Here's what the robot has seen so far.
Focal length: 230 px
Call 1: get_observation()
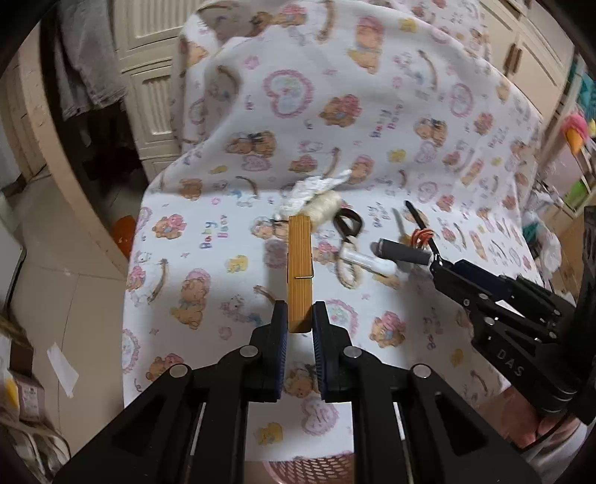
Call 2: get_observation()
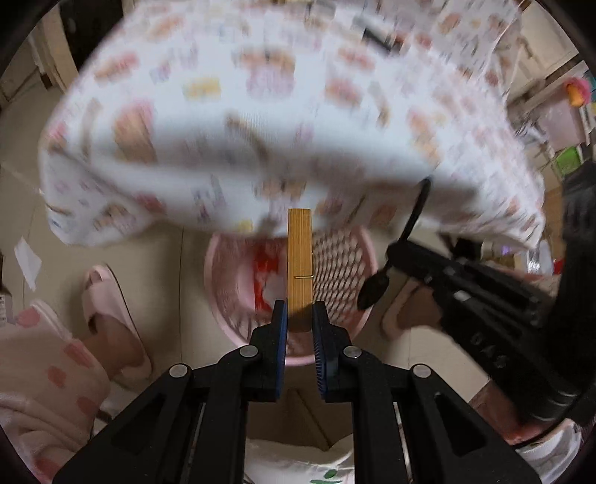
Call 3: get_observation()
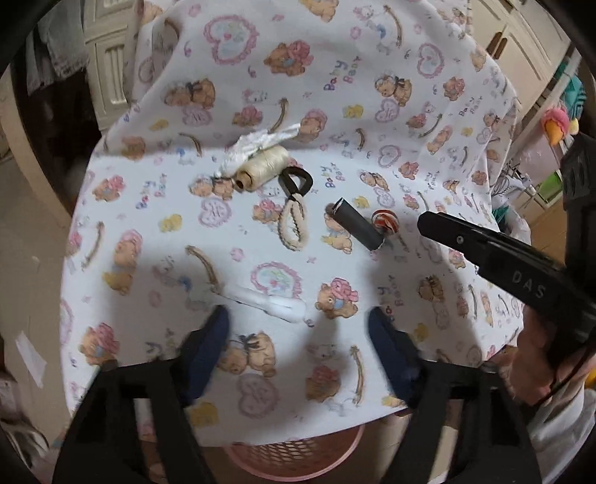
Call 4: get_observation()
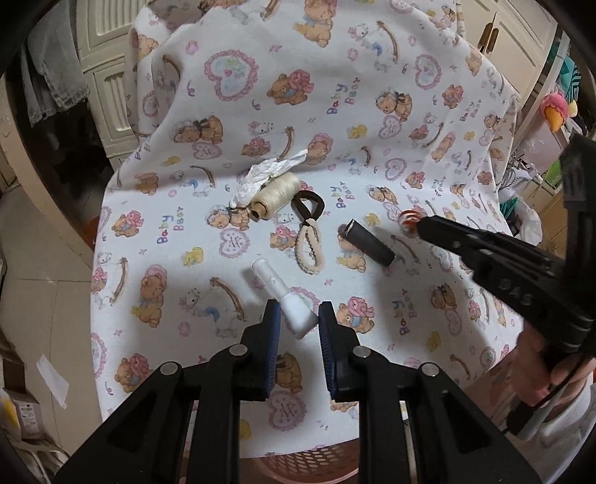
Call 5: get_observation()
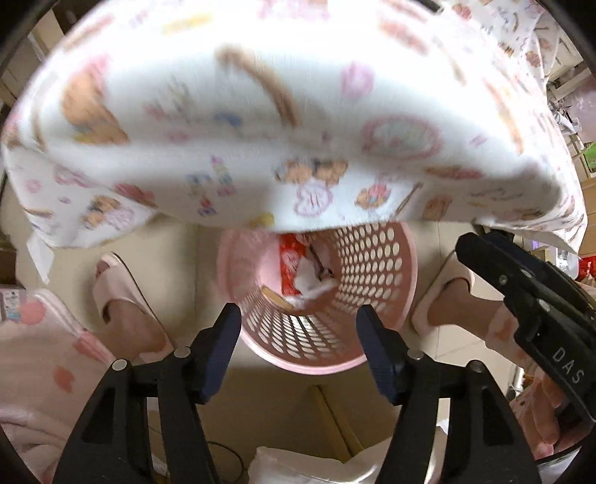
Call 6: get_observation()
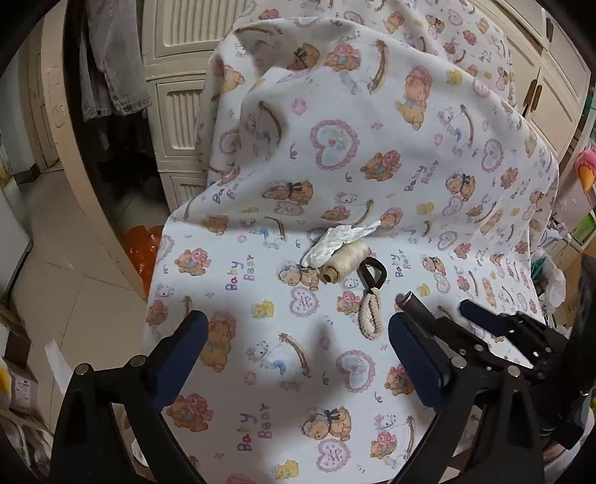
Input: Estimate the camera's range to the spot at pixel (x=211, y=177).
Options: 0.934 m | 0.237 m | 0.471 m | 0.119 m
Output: 0.237 m
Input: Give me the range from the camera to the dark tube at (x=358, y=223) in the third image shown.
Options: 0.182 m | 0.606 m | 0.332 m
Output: 0.182 m
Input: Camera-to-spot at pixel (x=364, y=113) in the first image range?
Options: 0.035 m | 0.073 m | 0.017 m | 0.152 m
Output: 0.152 m
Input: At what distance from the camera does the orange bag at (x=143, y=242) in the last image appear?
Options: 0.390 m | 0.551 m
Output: 0.551 m
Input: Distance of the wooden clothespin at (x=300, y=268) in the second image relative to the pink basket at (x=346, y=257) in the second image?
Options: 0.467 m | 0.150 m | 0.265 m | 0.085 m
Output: 0.265 m
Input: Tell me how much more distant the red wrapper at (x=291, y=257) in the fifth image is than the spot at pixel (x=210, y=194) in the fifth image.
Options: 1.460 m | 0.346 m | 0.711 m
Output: 0.346 m
